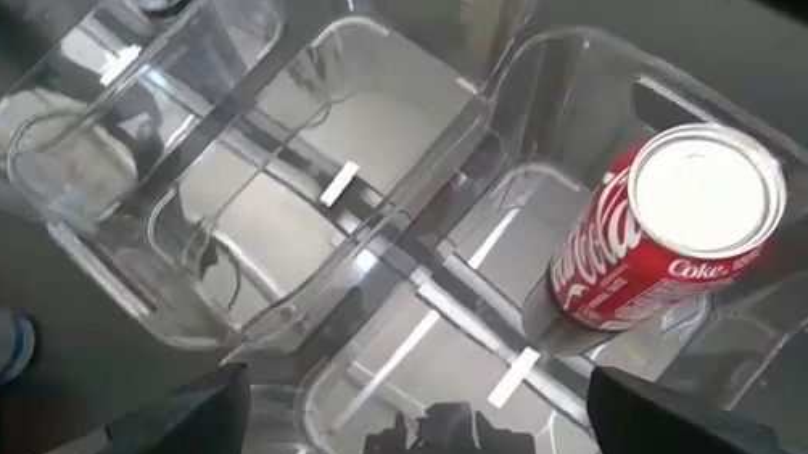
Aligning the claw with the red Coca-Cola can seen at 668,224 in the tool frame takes 10 cm right and 1 cm up.
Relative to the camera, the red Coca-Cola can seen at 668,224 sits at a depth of 20 cm.
